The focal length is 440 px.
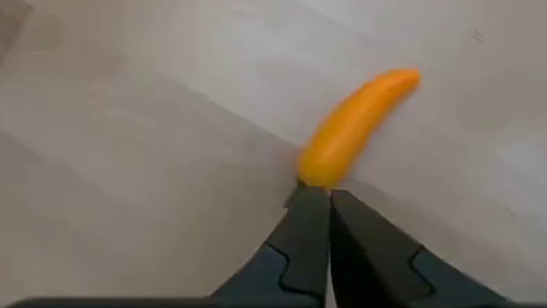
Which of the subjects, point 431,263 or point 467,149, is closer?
point 431,263

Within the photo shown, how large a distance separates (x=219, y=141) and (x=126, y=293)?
0.212ft

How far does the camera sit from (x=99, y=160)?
0.166 metres

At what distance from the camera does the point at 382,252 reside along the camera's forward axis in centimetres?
7.3

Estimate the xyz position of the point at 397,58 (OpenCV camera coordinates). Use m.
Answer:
(0.045, -0.034, 0.156)

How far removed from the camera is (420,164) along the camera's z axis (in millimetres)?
156

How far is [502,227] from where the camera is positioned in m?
0.154

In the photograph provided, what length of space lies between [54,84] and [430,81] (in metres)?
0.138

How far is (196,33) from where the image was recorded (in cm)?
16.2

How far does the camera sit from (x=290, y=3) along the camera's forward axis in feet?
0.523

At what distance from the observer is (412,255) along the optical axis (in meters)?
0.071

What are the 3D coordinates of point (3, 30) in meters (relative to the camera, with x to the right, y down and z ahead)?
(-0.102, -0.047, 0.168)

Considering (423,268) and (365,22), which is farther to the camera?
(365,22)

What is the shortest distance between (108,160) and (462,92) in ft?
0.429

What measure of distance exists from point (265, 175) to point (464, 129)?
7.2cm

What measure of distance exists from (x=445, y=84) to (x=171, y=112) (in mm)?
99

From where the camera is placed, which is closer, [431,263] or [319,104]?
[431,263]

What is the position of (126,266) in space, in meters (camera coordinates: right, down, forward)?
(-0.053, 0.041, 0.166)

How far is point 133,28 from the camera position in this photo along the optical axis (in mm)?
164

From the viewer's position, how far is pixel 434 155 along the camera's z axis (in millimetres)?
156

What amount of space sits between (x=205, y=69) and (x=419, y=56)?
7.7cm
